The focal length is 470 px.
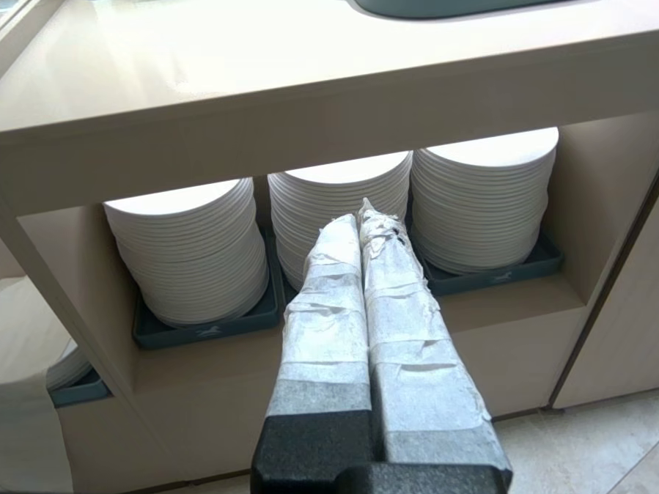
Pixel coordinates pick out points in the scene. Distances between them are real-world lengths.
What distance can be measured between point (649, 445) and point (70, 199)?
4.076 feet

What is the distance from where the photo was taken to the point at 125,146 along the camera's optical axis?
18.99 inches

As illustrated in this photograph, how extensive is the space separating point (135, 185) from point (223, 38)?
0.22 metres

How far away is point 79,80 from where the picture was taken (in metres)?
0.52

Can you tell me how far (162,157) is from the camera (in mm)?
502

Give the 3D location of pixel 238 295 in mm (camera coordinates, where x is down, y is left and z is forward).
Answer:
(87, 162, 834)

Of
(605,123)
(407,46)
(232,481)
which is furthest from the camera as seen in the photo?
(232,481)

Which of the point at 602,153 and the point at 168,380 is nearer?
the point at 602,153

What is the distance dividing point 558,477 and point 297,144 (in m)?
0.95

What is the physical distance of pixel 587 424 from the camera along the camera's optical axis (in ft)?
3.57

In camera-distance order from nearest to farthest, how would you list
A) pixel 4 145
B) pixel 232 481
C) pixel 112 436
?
pixel 4 145 → pixel 112 436 → pixel 232 481

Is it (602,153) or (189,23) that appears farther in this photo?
(602,153)

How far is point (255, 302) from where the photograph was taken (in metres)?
0.87

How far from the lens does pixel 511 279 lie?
88.5 centimetres

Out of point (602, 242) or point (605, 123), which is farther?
point (602, 242)

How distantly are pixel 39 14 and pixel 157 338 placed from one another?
0.54m

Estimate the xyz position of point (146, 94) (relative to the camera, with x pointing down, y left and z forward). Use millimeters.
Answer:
(-156, 187, 480)

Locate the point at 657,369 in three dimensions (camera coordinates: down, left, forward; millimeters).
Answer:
(273, -730, 1048)

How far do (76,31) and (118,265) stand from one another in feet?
1.21

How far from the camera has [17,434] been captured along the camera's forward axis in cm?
77.1

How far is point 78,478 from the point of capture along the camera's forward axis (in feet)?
3.03

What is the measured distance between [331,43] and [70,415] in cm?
72.5

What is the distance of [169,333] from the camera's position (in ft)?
2.69
